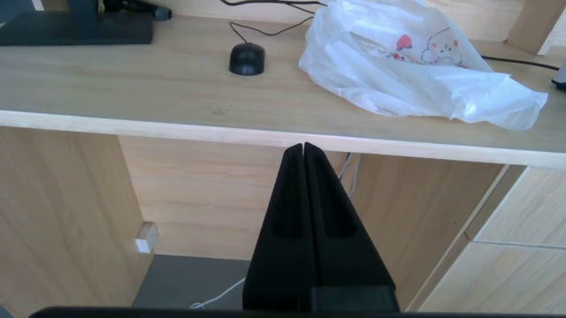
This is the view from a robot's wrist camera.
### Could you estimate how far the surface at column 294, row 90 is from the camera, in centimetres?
36.9 cm

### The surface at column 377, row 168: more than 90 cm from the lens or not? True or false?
false

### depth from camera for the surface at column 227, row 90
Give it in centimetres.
35.9 cm

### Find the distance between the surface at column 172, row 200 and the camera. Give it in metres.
1.026 m

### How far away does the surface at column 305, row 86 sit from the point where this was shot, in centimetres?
38.2 cm

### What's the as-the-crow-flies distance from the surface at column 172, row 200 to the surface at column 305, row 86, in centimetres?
79.8 cm

